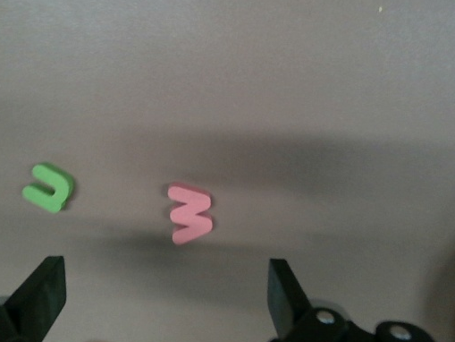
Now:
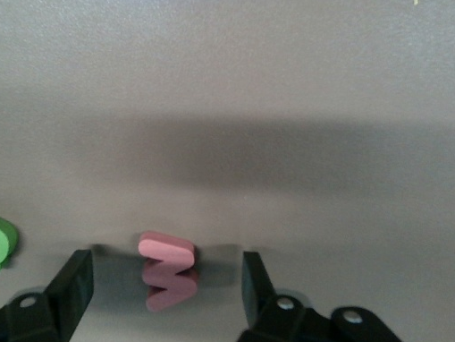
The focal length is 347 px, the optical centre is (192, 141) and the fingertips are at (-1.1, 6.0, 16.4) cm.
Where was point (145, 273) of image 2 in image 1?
[172, 213]
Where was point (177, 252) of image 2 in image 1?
[197, 198]
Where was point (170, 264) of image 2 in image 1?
[192, 207]
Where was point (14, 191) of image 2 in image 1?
[73, 148]
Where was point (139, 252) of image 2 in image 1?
[168, 196]
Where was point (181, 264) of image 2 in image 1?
[200, 207]
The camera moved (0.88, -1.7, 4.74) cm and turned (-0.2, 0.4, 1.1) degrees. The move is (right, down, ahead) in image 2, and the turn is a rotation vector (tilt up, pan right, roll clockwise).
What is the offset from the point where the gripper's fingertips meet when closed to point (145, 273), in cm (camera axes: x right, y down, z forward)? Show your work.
In image 1: (172, 213)
Lens distortion: small
Corrected for the turn = (172, 213) rotated by (0.2, -0.4, -1.1) degrees = (171, 212)
Parallax in y = 212 − 273 = -61 px
Pixels from centre = 212 − 141 = 71 px
Depth = (focal length × move down − pixels from centre × move ahead) ÷ parallax = (347 × (-1.7) − 71 × 4.74) ÷ (-61) = (-589.9 − 336.54) ÷ (-61) = -926.44 ÷ (-61) = 15.2 cm
Right of the camera = (x − centre x) × depth ÷ focal length = (145 − 192) × 15.2 ÷ 347 = -2.1 cm
Down from the camera = (y − centre y) × depth ÷ focal length = (273 − 141) × 15.2 ÷ 347 = 5.8 cm
Offset = (right, down, depth) − fingertips = (-2.1, 5.8, 15.2) − (-1.1, 6.0, 16.4) = (-1.0, -0.2, -1.2) cm
Between the fingers? yes
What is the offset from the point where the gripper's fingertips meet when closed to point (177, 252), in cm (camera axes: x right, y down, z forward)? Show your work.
In image 1: (197, 198)
Lens distortion: small
Corrected for the turn = (197, 198) rotated by (0.2, -0.4, -1.1) degrees = (196, 197)
Parallax in y = 197 − 252 = -55 px
Pixels from centre = 197 − 141 = 56 px
Depth = (focal length × move down − pixels from centre × move ahead) ÷ parallax = (347 × (-1.7) − 56 × 4.74) ÷ (-55) = (-589.9 − 265.44) ÷ (-55) = -855.34 ÷ (-55) = 15.6 cm
Right of the camera = (x − centre x) × depth ÷ focal length = (177 − 192) × 15.6 ÷ 347 = -0.7 cm
Down from the camera = (y − centre y) × depth ÷ focal length = (252 − 141) × 15.6 ÷ 347 = 5.0 cm
Offset = (right, down, depth) − fingertips = (-0.7, 5.0, 15.6) − (-1.1, 6.0, 16.4) = (0.4, -1.0, -0.8) cm
Between the fingers? maybe
